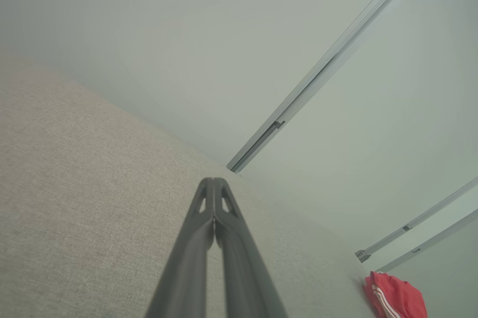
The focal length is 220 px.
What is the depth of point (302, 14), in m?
0.596
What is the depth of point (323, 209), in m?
1.038
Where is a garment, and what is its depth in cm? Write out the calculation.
Location: (394, 296)
Edges: (365, 294), (421, 294)
Apparent span = 421 − 365 = 56 px
True span ≈ 11.9 cm
Depth = focal length × true span / apparent span = 220 × 11.9 / 56 = 46.8 cm
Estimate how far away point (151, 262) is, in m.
0.211
